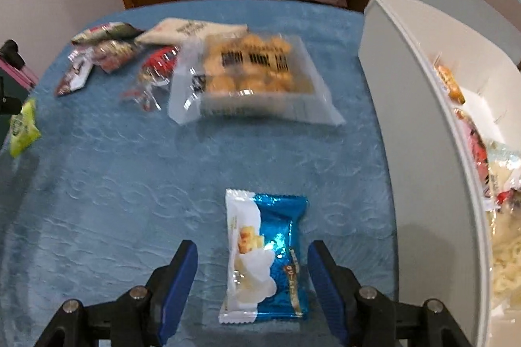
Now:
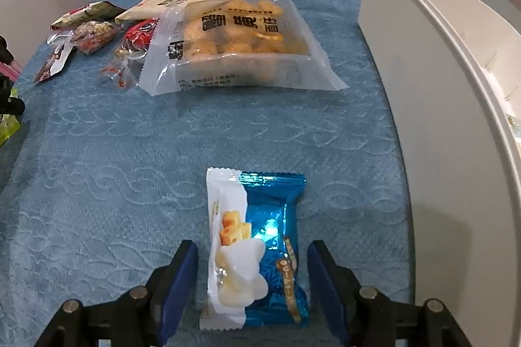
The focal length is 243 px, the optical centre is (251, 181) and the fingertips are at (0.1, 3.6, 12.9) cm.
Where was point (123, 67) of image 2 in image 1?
[147, 92]
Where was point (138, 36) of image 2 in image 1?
[161, 64]
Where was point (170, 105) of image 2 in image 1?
[191, 130]
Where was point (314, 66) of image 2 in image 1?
[318, 102]
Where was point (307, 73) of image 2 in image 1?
[312, 108]
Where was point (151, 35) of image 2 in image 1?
[174, 65]
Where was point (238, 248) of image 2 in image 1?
[252, 256]
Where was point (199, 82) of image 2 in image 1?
[218, 112]
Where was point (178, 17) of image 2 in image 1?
[198, 50]
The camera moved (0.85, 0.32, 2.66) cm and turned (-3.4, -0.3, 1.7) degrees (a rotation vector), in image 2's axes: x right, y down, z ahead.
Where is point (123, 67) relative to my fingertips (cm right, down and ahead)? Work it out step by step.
In image 1: (147, 92)
Lens distortion: too large to triangulate
Depth by eye ≈ 15.8 cm
Right of the camera ≈ -10.2 cm
Down from the camera ≈ -9.1 cm
From the fingertips = (right, down, depth) − fingertips = (-10.2, -9.1, 15.8) − (0.1, 3.6, 12.9) = (-10.3, -12.7, 2.9) cm
Between the fingers? no
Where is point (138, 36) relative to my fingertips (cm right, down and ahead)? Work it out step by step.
In image 1: (161, 64)
Lens distortion: too large to triangulate
Depth by eye ≈ 15.3 cm
Right of the camera ≈ -9.1 cm
Down from the camera ≈ -11.6 cm
From the fingertips = (right, down, depth) − fingertips = (-9.1, -11.6, 15.3) − (0.1, 3.6, 12.9) = (-9.2, -15.2, 2.4) cm
Between the fingers? no
